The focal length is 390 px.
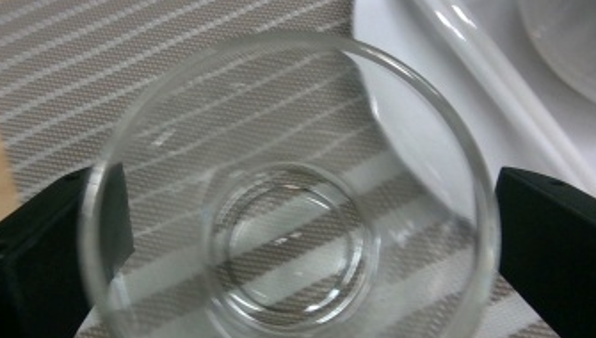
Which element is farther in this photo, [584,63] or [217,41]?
[217,41]

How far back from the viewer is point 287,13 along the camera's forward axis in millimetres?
178

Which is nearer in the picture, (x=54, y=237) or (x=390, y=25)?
(x=54, y=237)

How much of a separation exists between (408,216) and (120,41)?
0.150m

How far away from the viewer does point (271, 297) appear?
0.136 meters

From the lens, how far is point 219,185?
155 mm

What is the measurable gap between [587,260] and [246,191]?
4.28 inches

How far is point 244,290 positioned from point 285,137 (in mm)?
63

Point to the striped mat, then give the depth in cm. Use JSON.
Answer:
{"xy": [114, 52], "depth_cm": 17.2}

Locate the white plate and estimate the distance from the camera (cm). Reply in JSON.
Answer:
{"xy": [467, 93], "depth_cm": 16.1}

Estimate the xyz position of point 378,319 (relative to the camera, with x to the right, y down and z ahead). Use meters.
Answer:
(0.027, 0.052, 0.135)

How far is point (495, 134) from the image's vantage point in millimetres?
157

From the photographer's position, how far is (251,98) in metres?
0.165

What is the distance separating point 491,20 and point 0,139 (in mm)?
223

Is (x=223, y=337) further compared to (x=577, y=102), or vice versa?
(x=577, y=102)

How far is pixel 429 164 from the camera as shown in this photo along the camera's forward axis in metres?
0.158

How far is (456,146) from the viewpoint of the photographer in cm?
15.7

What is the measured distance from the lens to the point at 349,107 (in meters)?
0.166

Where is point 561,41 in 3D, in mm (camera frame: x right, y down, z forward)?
(84, -41, 130)
